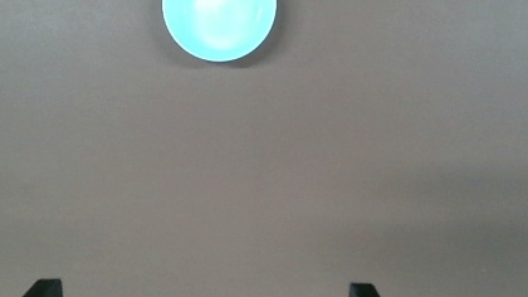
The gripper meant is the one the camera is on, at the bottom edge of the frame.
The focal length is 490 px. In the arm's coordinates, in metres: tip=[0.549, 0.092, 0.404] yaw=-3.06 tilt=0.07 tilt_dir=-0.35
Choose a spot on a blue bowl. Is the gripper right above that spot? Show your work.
Blue bowl: pixel (219, 4)
Going straight down, the gripper lands at: (251, 137)
Gap right in the picture ≈ -0.035 m
Gap up in the picture ≈ 0.151 m
Picture right, in the arm's axes = (cos(yaw), sin(yaw)) = (cos(-3.06), sin(-3.06)) = (-0.997, -0.082)
Picture up, in the arm's axes = (-sin(yaw), cos(yaw)) = (0.082, -0.997)
Move = gap right × picture right + gap up × picture up = -0.035 × (-0.997, -0.082) + 0.151 × (0.082, -0.997) = (0.047, -0.148) m
Goal = tip + move = (0.549, 0.092) + (0.047, -0.148) = (0.596, -0.056) m
Distance to move = √(0.047² + (-0.148)²) = 0.155 m
Lined up (within 0.02 m)? 0.155 ≥ 0.02, so no
